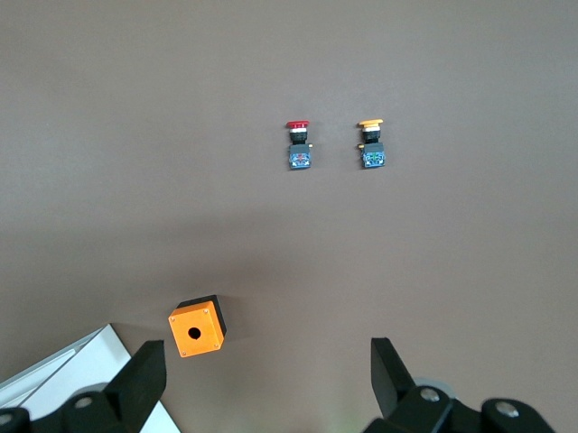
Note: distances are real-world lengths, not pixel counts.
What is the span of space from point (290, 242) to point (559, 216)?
1.575 feet

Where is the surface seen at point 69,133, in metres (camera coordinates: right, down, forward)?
(-0.384, -0.146, 0.601)

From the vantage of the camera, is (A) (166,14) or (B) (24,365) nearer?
(A) (166,14)

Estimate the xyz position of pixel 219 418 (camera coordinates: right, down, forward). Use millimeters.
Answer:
(-143, 397, 686)

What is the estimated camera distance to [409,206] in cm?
61.4

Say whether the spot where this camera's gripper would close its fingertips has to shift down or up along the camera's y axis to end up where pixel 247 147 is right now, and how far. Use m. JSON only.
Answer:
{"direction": "up", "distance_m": 0.181}

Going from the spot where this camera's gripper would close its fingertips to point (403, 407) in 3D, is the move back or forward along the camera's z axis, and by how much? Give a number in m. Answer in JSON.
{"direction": "back", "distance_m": 0.062}

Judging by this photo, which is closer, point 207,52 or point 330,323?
point 207,52

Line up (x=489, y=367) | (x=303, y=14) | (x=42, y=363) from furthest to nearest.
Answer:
(x=489, y=367)
(x=42, y=363)
(x=303, y=14)

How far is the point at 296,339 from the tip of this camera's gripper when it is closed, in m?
0.523

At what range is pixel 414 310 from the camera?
2.118 feet

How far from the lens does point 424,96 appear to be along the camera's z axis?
58.4cm

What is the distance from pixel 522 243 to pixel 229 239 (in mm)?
526

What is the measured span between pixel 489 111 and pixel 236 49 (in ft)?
1.435

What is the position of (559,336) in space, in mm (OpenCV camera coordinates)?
(504, 224, 651)

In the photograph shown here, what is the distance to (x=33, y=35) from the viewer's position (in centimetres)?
57.6

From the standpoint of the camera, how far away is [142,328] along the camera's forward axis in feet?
2.156

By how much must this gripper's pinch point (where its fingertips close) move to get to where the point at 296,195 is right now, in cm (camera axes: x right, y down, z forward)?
(2.1, -9.9, 45.0)

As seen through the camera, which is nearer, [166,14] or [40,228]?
[166,14]

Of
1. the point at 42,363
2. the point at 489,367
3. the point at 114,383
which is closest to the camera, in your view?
the point at 114,383

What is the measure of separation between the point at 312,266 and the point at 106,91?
46.8 cm

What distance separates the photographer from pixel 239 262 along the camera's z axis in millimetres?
635

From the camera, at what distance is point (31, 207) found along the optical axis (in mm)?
622

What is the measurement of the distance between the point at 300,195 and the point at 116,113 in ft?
1.131

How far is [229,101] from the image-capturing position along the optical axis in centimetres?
59.0

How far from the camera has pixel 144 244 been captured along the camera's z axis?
0.631m

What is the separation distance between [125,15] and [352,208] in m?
0.497
